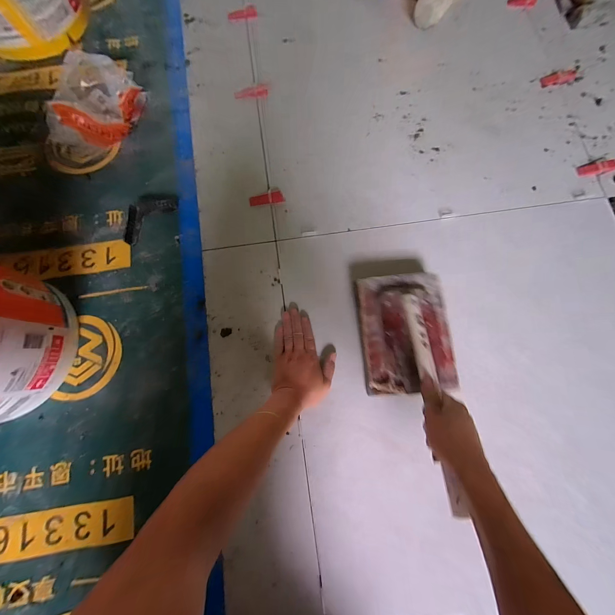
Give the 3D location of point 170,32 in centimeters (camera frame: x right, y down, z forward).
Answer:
(-35.8, -71.7, 67.7)

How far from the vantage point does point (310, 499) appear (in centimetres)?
45.5

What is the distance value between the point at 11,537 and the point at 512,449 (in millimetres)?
884

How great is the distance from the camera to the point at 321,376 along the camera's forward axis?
1.536ft

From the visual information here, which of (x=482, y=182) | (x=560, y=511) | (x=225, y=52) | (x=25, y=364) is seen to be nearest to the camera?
(x=25, y=364)

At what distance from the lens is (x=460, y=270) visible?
54.0 centimetres

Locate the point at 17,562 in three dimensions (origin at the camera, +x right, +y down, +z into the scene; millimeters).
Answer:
(-481, 423, 430)

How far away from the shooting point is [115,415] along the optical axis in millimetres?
475

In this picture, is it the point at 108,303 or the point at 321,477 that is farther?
the point at 108,303

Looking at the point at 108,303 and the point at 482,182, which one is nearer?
the point at 108,303

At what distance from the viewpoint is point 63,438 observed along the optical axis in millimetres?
466

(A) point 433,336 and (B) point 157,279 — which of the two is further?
(B) point 157,279

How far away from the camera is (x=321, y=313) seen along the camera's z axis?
529 mm

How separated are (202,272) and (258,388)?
0.265m

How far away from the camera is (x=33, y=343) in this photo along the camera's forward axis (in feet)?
1.374

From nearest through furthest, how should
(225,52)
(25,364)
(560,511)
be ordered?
(25,364) → (560,511) → (225,52)

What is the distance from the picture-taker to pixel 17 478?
0.453 meters

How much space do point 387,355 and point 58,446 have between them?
2.004 feet

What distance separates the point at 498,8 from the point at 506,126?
38.4cm

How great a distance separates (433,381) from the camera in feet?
1.347

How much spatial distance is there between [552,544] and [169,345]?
2.550ft

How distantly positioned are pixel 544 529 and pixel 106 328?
88.2cm

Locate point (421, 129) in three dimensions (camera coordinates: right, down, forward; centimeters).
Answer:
(26.9, -42.0, 61.5)
